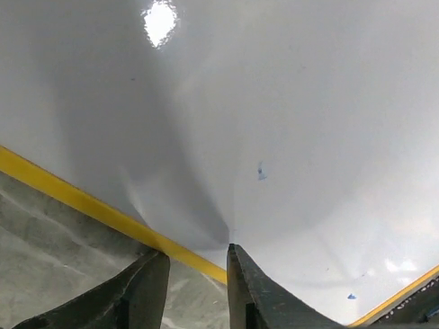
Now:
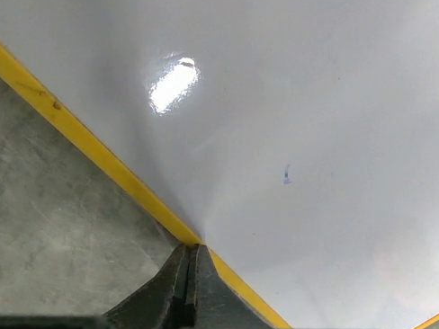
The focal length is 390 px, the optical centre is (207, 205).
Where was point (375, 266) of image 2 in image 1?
[327, 204]
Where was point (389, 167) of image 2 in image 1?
[315, 69]
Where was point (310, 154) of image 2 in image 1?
[186, 59]
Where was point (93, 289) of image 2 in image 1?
out of view
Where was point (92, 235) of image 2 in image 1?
out of view
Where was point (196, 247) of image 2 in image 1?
on the gripper
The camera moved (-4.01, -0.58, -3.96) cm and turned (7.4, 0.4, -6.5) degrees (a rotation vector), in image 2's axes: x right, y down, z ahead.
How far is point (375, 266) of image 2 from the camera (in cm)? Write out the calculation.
In image 1: (327, 204)
Lens distortion: small
With the camera's turn undone = (327, 204) rotated by (-7.4, -0.4, 6.5) degrees = (322, 268)
Disparity in x = 322 − 375 = -53 px
Pixels from centre = 322 − 207 = 115 px
Depth = (focal length × move right − pixels from centre × move ahead) / disparity = (390 × (-4.01) − 115 × (-3.96)) / (-53) = (-1563.9 − (-455.4)) / (-53) = -1108.5 / (-53) = 20.9 cm
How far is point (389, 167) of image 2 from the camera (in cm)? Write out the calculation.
In image 1: (315, 69)
Lens distortion: small
With the camera's turn undone = (315, 69) rotated by (-7.4, -0.4, 6.5) degrees = (320, 136)
Disparity in x = 320 − 389 = -69 px
Pixels from centre = 320 − 207 = 113 px
Depth = (focal length × move right − pixels from centre × move ahead) / disparity = (390 × (-4.01) − 113 × (-3.96)) / (-69) = (-1563.9 − (-447.48)) / (-69) = -1116.42 / (-69) = 16.2 cm
